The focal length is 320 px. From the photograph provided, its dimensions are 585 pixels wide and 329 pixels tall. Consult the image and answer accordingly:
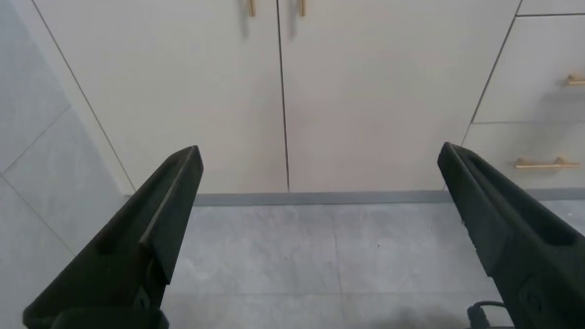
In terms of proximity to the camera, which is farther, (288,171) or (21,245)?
(288,171)

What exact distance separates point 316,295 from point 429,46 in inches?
23.41

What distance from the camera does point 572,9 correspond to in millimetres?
534

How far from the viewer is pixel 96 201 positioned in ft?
2.44

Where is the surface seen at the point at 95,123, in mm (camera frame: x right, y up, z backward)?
(-424, 89, -694)

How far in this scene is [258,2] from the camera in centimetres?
52.6

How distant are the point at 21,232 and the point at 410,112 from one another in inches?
29.62

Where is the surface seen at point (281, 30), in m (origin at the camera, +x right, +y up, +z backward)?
(-0.020, 0.232, -0.557)

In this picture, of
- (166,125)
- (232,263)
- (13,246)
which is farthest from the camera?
(232,263)

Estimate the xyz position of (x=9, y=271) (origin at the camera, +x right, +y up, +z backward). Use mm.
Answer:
(-457, -173, -517)

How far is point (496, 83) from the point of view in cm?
62.8

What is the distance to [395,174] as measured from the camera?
31.72 inches

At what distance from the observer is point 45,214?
1.954 feet

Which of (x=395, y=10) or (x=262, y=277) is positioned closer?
(x=395, y=10)

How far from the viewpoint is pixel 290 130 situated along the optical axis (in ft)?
2.33

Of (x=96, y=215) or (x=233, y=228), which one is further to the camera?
(x=233, y=228)

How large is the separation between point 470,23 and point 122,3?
0.59 m

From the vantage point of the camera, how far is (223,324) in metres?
0.73

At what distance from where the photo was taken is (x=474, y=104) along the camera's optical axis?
662 mm

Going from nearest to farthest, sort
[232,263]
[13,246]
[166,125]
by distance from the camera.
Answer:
[13,246] → [166,125] → [232,263]

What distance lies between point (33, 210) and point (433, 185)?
2.850 feet

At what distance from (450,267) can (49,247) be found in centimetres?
88.9

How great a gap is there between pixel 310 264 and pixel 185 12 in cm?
63.1
